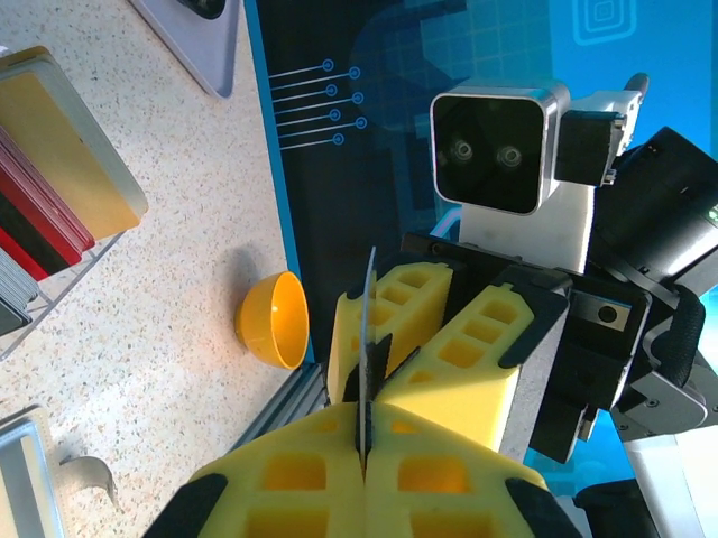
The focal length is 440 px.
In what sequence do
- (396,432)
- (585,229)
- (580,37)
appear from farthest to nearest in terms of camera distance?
1. (580,37)
2. (585,229)
3. (396,432)

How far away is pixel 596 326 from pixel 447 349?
71 mm

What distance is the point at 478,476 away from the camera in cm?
6.3

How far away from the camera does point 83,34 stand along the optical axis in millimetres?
319

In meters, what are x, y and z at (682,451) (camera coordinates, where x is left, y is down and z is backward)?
(-0.204, 0.115, -0.272)

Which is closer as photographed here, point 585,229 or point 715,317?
point 585,229

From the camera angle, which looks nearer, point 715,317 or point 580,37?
point 715,317

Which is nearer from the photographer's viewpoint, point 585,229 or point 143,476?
point 585,229

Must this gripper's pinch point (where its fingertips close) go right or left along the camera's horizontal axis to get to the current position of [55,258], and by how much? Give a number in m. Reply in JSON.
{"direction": "left", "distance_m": 0.151}

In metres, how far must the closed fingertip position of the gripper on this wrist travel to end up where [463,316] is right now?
0.054

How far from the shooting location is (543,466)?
0.700 meters

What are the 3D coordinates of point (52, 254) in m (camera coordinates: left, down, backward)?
(0.150, -0.007, -0.212)

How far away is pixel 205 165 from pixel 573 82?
1.638 ft

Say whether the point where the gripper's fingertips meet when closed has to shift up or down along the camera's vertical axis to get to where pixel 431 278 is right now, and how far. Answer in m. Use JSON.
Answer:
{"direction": "up", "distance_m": 0.031}

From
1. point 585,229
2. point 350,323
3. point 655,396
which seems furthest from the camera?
point 655,396

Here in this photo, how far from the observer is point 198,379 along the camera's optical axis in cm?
41.4

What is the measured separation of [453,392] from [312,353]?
2.182 feet

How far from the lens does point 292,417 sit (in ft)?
2.024

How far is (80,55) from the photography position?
1.029 feet

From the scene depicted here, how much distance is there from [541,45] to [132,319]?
61.0cm

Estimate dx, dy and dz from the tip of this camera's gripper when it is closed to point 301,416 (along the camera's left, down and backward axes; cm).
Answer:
(8.7, 18.5, -55.4)

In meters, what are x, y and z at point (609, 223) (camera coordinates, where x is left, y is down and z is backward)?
(-0.117, -0.021, -0.203)

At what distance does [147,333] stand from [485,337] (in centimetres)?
30.9

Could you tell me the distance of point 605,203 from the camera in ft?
0.676

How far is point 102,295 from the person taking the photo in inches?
12.32

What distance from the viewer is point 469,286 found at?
0.172 m

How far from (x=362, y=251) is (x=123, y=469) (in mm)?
466
